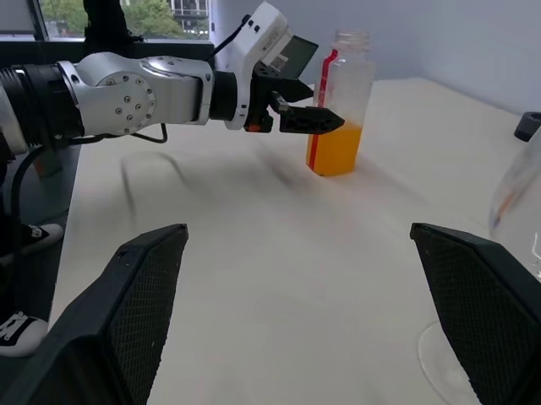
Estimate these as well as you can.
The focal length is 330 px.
range to the spot at 256,13	318 mm.
distance the spot at 16,90 to the spot at 203,163	211 mm.
the spot at 162,105 to the spot at 256,13 straight line	125 mm.
spatial distance the spot at 238,240 to the spot at 120,297	247 mm.
the spot at 203,163 depth value	429 mm.
